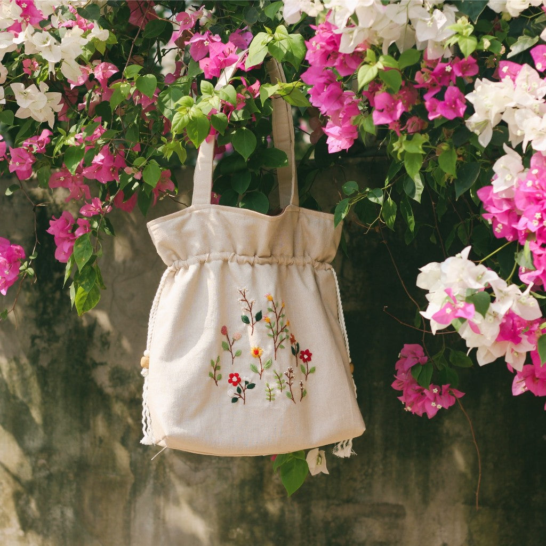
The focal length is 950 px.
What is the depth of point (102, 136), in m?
1.43
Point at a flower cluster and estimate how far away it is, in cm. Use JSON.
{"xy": [479, 310], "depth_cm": 112.6}
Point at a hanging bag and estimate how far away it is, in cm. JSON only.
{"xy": [248, 324], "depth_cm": 132.1}
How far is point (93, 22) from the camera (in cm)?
141.7
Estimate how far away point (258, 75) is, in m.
1.44
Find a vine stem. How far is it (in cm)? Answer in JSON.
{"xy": [476, 452], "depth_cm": 160.7}
